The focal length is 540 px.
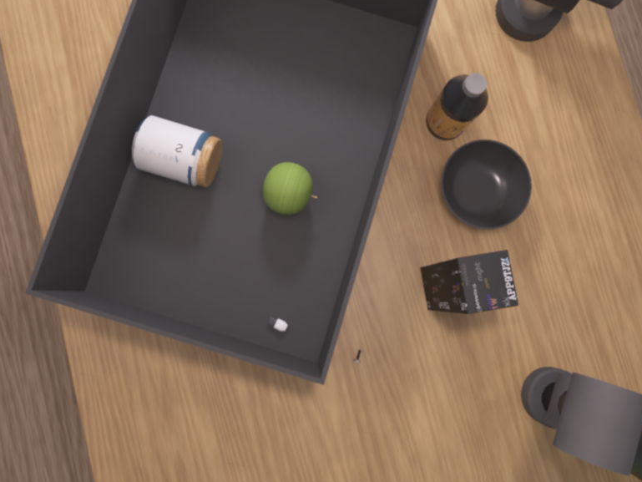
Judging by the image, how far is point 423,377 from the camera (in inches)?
33.70

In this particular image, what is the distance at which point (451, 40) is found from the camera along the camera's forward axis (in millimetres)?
917

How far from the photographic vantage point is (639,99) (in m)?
1.783

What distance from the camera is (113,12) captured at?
2.966 ft

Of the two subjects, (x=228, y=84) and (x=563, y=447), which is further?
(x=228, y=84)

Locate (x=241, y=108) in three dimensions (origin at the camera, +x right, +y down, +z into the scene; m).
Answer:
(-0.132, -0.221, 0.890)

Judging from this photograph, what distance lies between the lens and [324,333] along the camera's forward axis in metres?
0.856

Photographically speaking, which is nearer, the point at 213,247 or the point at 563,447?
the point at 563,447

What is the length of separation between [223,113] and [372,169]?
0.265m

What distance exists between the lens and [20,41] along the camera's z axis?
0.894 meters

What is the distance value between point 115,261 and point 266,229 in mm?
247

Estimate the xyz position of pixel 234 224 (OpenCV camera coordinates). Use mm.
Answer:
(-141, -27, 870)

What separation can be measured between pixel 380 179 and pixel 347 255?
19.1cm

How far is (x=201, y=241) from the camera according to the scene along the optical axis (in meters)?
0.865

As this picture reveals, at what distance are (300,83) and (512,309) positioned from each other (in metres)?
0.511

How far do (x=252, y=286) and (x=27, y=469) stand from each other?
1229mm

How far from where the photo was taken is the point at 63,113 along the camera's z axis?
2.898 feet

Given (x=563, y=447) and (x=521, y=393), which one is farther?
(x=521, y=393)

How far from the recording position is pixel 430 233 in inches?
34.68

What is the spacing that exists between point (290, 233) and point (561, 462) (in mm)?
563

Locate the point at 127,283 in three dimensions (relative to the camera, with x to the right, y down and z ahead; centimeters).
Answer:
(-30.9, 6.8, 85.4)
